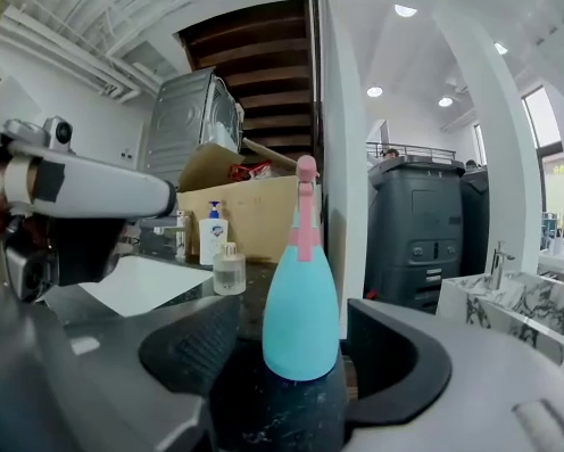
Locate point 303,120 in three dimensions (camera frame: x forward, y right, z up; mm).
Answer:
(1815, 245, 1250)

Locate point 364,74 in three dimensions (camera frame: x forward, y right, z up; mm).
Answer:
(3639, 2378, 4372)

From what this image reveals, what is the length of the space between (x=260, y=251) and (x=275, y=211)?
0.146 m

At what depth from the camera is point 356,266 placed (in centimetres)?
73.2

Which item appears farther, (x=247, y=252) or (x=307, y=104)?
(x=307, y=104)

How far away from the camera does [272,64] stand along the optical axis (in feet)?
4.331

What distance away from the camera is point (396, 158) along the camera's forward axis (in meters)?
0.744

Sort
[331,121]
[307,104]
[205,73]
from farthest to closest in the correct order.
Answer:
[307,104]
[331,121]
[205,73]

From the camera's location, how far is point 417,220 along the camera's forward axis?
74.3cm

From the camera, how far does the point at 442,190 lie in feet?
2.316

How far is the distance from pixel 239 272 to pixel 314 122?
200.8cm

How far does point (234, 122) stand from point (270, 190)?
108.9 cm

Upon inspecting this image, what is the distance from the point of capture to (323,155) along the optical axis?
2.429 meters

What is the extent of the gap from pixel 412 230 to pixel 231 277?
2.877 feet

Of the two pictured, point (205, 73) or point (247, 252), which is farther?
point (205, 73)

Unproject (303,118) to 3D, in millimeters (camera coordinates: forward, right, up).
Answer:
(1813, 245, 1265)

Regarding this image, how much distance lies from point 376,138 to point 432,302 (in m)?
6.069

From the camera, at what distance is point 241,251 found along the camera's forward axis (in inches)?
23.12

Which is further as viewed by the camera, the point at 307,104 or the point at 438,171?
the point at 307,104

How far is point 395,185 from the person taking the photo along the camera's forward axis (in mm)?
780

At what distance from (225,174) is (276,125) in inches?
51.75

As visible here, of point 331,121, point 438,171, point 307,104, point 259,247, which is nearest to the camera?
point 259,247

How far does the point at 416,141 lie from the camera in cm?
453.4
